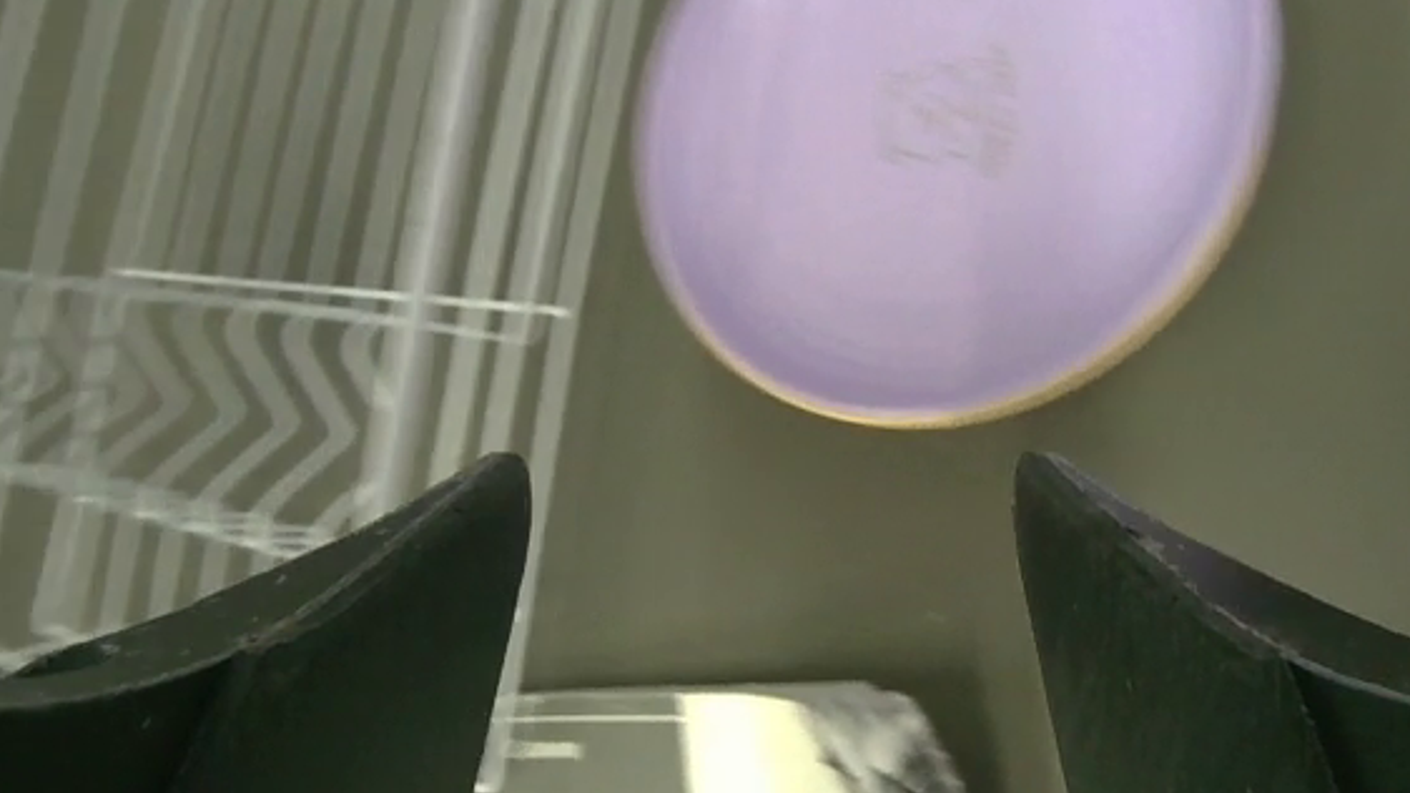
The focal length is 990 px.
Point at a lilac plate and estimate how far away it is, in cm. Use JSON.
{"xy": [964, 74], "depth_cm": 32.6}
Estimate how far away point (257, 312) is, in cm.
45.7
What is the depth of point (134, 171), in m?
0.514
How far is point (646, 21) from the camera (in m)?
0.392
